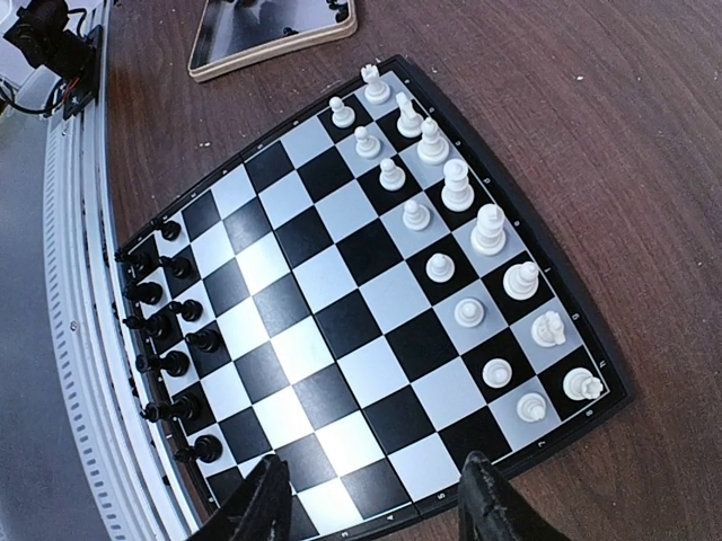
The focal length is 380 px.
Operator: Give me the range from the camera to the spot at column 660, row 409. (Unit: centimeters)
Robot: Approximately 17.8 cm
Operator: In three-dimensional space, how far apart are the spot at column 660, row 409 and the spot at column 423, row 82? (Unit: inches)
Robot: Approximately 11.0 in
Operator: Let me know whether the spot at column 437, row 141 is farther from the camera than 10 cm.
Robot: Yes
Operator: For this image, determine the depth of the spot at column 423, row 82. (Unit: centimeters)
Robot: Approximately 26.3 cm
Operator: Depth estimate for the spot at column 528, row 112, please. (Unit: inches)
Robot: Approximately 9.4 in
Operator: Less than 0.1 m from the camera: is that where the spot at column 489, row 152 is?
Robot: No
